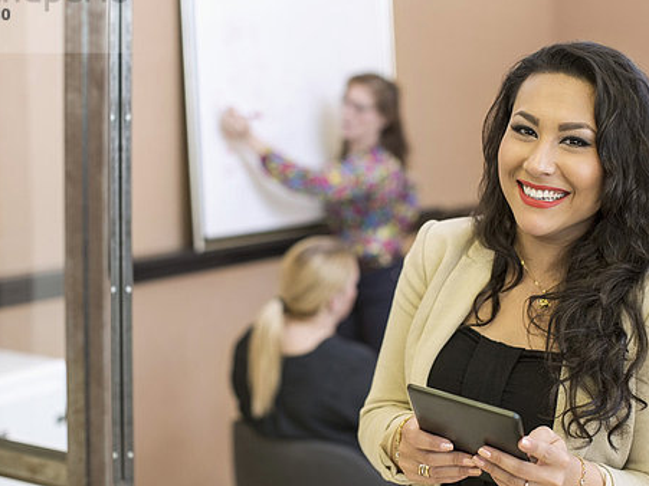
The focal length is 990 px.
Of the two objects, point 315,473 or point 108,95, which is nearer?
point 108,95

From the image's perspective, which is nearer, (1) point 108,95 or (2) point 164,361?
(1) point 108,95

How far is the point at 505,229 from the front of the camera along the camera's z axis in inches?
51.3

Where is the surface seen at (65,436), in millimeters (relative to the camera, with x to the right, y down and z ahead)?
(-402, 300, 1555)

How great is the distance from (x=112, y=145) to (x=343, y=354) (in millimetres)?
1298

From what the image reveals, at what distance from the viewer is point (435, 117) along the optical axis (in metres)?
1.69

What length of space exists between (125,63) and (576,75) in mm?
685

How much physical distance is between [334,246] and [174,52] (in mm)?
818

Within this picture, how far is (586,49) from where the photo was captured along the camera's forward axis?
1.21 metres

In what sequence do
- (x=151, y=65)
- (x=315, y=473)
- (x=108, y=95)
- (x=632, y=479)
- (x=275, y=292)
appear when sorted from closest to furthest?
(x=632, y=479) < (x=108, y=95) < (x=315, y=473) < (x=151, y=65) < (x=275, y=292)

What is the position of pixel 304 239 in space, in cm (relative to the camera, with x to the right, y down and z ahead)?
(-7, -1, 366)

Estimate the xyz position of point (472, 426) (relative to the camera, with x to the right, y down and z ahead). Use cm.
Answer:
(17, 21, 114)

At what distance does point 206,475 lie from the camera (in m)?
3.42

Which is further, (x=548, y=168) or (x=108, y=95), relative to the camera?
(x=108, y=95)

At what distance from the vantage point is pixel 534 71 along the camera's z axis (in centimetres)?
124

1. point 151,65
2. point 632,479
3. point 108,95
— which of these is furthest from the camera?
point 151,65

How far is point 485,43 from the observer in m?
1.39

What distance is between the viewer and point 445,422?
118 centimetres

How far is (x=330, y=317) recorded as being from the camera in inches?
111

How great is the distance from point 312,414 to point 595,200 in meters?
1.53

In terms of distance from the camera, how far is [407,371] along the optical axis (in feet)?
4.36

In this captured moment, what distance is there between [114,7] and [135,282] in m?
1.61

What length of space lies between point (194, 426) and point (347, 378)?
929 millimetres
